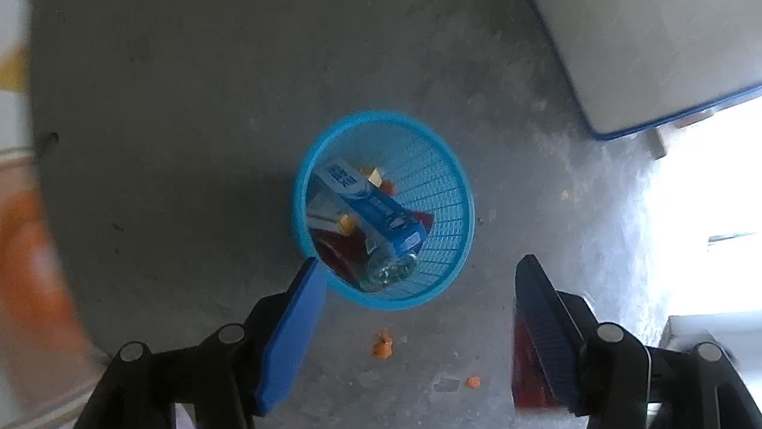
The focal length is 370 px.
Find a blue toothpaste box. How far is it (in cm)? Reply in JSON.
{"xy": [389, 224], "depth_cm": 40.0}
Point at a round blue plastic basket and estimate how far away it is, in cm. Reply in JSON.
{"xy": [408, 152], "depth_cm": 52.5}
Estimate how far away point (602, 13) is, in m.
0.962
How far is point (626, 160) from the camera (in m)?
1.274
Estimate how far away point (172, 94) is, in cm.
50.0
